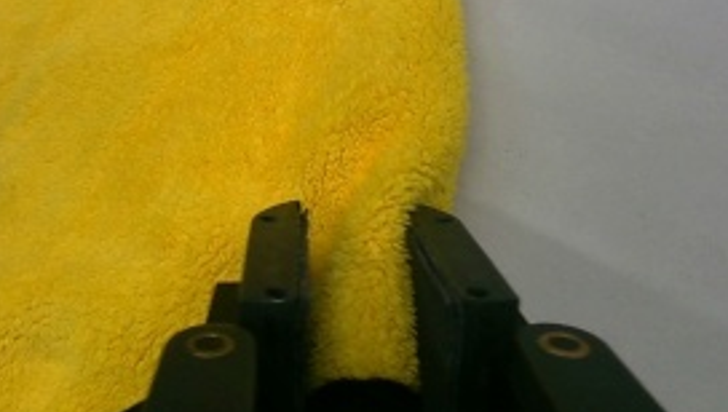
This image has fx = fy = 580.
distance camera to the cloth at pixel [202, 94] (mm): 126
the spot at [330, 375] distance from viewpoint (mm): 86
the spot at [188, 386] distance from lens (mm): 59
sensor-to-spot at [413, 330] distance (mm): 86
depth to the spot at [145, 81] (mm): 135
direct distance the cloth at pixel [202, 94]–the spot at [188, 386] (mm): 82
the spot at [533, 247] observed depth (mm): 117
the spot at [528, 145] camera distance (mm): 128
